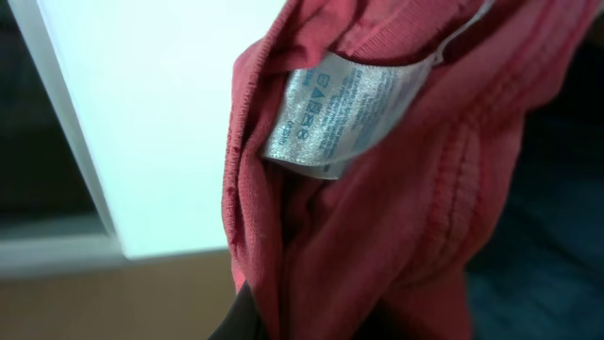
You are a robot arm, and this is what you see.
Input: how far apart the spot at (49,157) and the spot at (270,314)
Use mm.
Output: Around 618 mm.
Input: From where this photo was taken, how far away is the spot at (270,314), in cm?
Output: Approximately 6.3 cm.
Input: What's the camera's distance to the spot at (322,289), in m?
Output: It's about 0.076 m away.
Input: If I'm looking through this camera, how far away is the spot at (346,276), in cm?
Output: Looks like 7.7 cm.
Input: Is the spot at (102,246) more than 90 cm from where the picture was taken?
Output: No.
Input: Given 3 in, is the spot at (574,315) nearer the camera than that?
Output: No.
